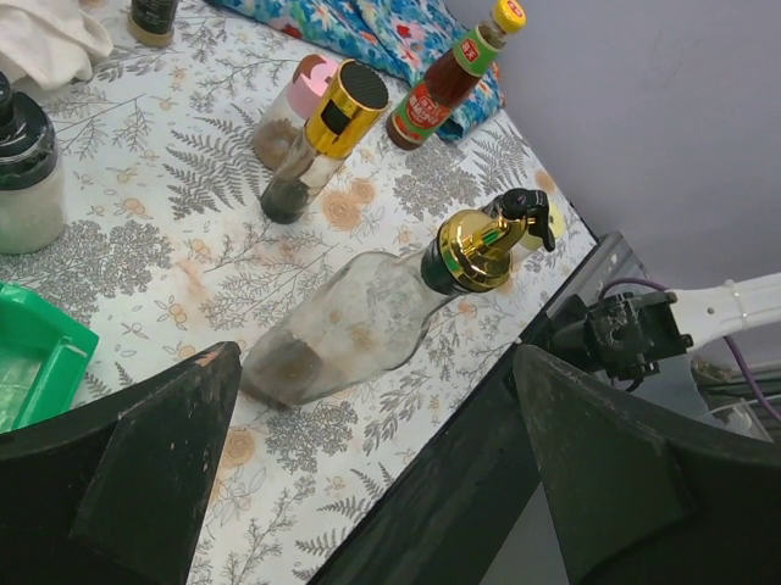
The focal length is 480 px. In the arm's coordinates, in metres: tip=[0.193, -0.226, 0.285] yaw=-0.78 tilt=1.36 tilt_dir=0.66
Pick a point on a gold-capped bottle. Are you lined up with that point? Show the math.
Gold-capped bottle: pixel (361, 326)
Going straight down, the gripper lands at: (193, 450)
Gap right in the image ~ 0.038 m
Gap up in the image ~ 0.044 m
Image right, in the arm's axes = (cos(yaw), sin(yaw)) = (cos(-0.78), sin(-0.78)) = (0.711, -0.703)
Image up, in the arm's axes = (-sin(yaw), cos(yaw)) = (0.703, 0.711)
Move = gap right * image right + gap up * image up = 0.038 * (0.711, -0.703) + 0.044 * (0.703, 0.711) = (0.058, 0.005) m
Target = tip + move = (0.193, -0.226) + (0.058, 0.005) = (0.251, -0.221) m
Distance to move = sqrt(0.058**2 + 0.005**2) = 0.058 m
Lined up (within 0.02 m)? 0.058 >= 0.02, so no
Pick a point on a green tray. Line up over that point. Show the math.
Green tray: pixel (46, 350)
Going straight down, the gripper lands at: (193, 450)
Gap right in the image ~ -0.106 m
Gap up in the image ~ 0.052 m
Image right, in the arm's axes = (cos(yaw), sin(yaw)) = (cos(-0.78), sin(-0.78)) = (0.711, -0.703)
Image up, in the arm's axes = (-sin(yaw), cos(yaw)) = (0.703, 0.711)
Move = gap right * image right + gap up * image up = -0.106 * (0.711, -0.703) + 0.052 * (0.703, 0.711) = (-0.039, 0.111) m
Target = tip + move = (0.193, -0.226) + (-0.039, 0.111) = (0.154, -0.115) m
Distance to move = sqrt((-0.039)**2 + 0.111**2) = 0.118 m
Lined up to begin with (within 0.02 m)? 0.118 >= 0.02, so no
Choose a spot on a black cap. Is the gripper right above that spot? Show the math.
Black cap: pixel (28, 145)
Going straight down, the gripper lands at: (193, 450)
Gap right in the image ~ -0.136 m
Gap up in the image ~ 0.136 m
Image right, in the arm's axes = (cos(yaw), sin(yaw)) = (cos(-0.78), sin(-0.78)) = (0.711, -0.703)
Image up, in the arm's axes = (-sin(yaw), cos(yaw)) = (0.703, 0.711)
Move = gap right * image right + gap up * image up = -0.136 * (0.711, -0.703) + 0.136 * (0.703, 0.711) = (-0.001, 0.192) m
Target = tip + move = (0.193, -0.226) + (-0.001, 0.192) = (0.192, -0.034) m
Distance to move = sqrt((-0.001)**2 + 0.192**2) = 0.192 m
Lined up (within 0.02 m)? 0.192 >= 0.02, so no
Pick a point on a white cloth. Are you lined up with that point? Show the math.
White cloth: pixel (50, 39)
Going straight down, the gripper lands at: (193, 450)
Gap right in the image ~ -0.164 m
Gap up in the image ~ 0.281 m
Image right, in the arm's axes = (cos(yaw), sin(yaw)) = (cos(-0.78), sin(-0.78)) = (0.711, -0.703)
Image up, in the arm's axes = (-sin(yaw), cos(yaw)) = (0.703, 0.711)
Move = gap right * image right + gap up * image up = -0.164 * (0.711, -0.703) + 0.281 * (0.703, 0.711) = (0.081, 0.315) m
Target = tip + move = (0.193, -0.226) + (0.081, 0.315) = (0.274, 0.089) m
Distance to move = sqrt(0.081**2 + 0.315**2) = 0.325 m
Lined up (within 0.02 m)? 0.325 >= 0.02, so no
